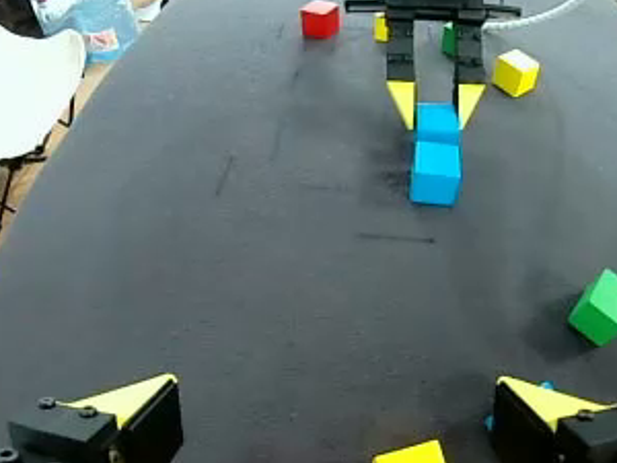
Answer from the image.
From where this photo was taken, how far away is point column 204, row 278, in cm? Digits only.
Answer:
26.8
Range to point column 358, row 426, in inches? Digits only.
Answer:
8.2
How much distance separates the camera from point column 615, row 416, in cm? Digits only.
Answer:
6.3
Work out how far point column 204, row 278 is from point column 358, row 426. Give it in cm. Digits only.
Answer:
13.0
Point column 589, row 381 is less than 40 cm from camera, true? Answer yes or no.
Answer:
Yes.
